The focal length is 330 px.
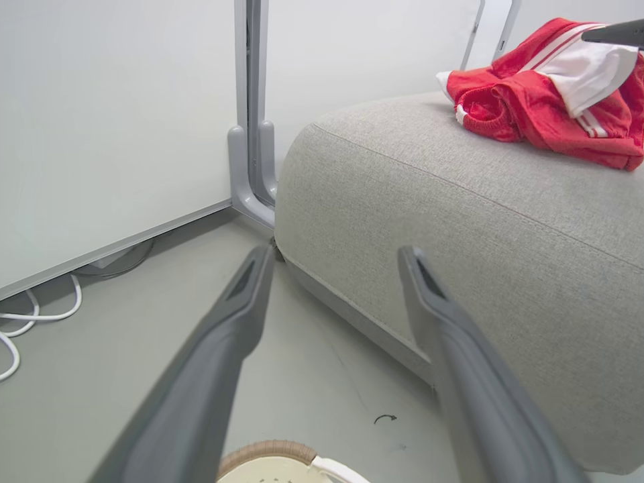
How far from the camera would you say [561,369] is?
0.286 meters

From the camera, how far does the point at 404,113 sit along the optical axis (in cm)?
44.3

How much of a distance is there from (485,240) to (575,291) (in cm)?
8.6

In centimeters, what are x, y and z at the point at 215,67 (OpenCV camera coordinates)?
(-18.8, -30.7, 57.6)

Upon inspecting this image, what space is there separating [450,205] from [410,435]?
0.330 m

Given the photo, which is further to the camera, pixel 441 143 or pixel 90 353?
pixel 90 353

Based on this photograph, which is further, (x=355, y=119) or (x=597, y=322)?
(x=355, y=119)

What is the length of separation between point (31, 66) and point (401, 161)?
0.466 metres

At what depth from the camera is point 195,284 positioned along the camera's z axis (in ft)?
2.114

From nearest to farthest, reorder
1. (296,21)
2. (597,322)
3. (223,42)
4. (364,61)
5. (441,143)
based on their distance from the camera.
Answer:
(597,322)
(441,143)
(223,42)
(296,21)
(364,61)

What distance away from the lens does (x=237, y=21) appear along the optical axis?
0.567 meters

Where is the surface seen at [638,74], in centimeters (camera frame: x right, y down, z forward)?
(33.9, -17.9, 30.6)

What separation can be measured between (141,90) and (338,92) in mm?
496

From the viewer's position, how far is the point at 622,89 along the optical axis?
31.8 cm

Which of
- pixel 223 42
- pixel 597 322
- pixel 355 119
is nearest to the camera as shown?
pixel 597 322

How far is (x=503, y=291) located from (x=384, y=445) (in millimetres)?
277

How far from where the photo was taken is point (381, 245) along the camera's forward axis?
39.0 centimetres

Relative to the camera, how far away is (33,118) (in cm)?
42.8

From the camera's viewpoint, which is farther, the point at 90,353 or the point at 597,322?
the point at 90,353

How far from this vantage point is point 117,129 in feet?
1.675

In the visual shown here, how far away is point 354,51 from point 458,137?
1.882ft

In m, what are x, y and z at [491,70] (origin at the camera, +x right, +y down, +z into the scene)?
(0.221, -0.224, 0.401)

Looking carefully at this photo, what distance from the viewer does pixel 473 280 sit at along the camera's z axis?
1.050 ft
